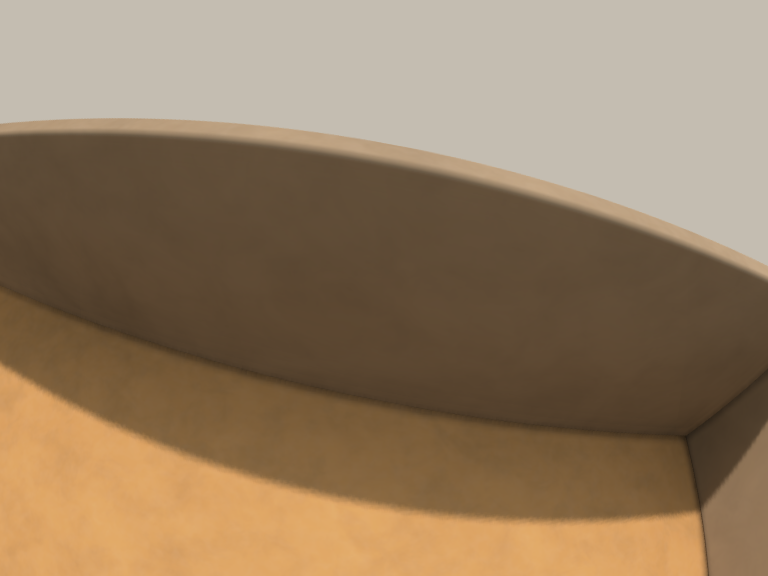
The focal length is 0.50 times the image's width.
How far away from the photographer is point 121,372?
4.458 ft

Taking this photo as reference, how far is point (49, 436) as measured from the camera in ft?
3.519

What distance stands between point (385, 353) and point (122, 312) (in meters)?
1.109

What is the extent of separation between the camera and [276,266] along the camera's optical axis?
1.039 m

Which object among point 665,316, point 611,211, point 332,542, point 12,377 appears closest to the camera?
point 611,211

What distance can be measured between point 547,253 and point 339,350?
0.731 meters

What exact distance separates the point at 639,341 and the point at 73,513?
80.48 inches

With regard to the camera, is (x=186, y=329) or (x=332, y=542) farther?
(x=186, y=329)

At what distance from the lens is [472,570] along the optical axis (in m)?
1.043

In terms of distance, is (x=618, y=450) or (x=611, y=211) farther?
(x=618, y=450)

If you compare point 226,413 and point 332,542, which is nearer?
point 332,542

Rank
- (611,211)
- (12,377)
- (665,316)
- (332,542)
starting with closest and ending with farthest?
1. (611,211)
2. (665,316)
3. (332,542)
4. (12,377)

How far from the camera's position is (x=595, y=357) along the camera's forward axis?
1.115 meters

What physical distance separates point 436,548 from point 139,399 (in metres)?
1.255

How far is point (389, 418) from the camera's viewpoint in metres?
1.435

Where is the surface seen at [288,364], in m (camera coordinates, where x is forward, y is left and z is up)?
(1.384, 0.354, -0.283)

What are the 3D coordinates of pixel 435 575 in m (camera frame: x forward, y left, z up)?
(1.024, -0.170, -0.949)

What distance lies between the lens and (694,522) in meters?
1.136

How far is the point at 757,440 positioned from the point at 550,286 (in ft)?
4.279

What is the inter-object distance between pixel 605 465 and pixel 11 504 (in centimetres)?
246.1

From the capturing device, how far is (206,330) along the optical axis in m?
1.324

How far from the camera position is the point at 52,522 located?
0.851 meters

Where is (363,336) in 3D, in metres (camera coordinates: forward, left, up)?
(1.196, 0.064, -0.151)
